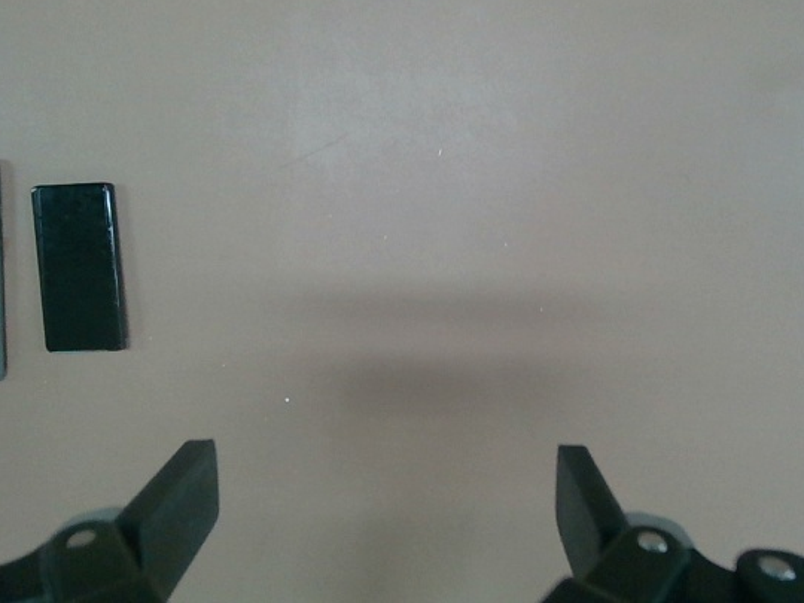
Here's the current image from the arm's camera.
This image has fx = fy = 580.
In reality, the phone at (75, 215) is 76 mm wide.
The length of the phone at (75, 215) is about 155 mm.
The depth of the phone at (75, 215) is 526 mm.
